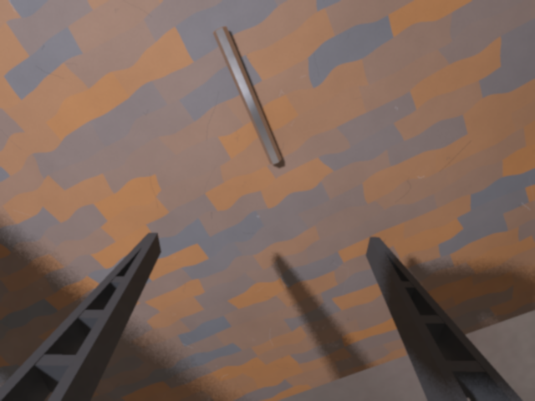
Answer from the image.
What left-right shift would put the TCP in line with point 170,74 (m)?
From here, 0.051 meters to the left.
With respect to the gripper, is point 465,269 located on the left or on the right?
Confirmed: right.
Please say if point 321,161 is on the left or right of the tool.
From what I can see, right.
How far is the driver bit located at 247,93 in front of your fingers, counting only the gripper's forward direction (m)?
That'd be 0.076 meters.
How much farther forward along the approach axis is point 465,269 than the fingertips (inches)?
3.2 inches along the approach axis.
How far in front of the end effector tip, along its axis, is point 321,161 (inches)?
Approximately 3.2 inches.
